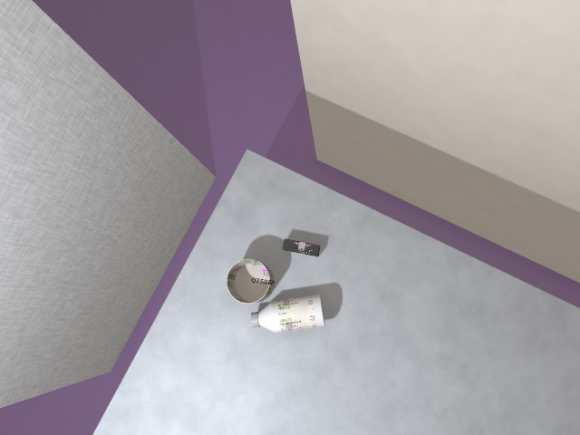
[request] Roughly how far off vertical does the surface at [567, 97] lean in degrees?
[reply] 0 degrees.
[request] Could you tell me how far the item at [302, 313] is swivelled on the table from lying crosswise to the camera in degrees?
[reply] 8 degrees.
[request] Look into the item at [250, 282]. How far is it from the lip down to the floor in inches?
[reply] 2.7 inches.
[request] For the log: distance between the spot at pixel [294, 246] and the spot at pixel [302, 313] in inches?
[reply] 5.3 inches.
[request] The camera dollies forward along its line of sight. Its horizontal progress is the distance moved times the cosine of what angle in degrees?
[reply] 79 degrees.
